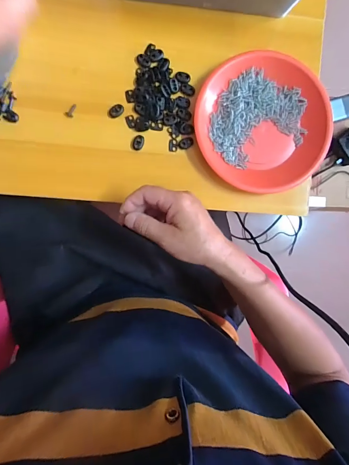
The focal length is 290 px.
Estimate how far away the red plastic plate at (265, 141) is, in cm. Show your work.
Endpoints: (262, 50), (262, 194)
Actual size ≈ 20.6 cm
Size in pixels = 194 - 50 = 144 px
Distance from the camera = focal length × actual size / size in pixels = 290 × 20.6 / 144 = 41.5 cm
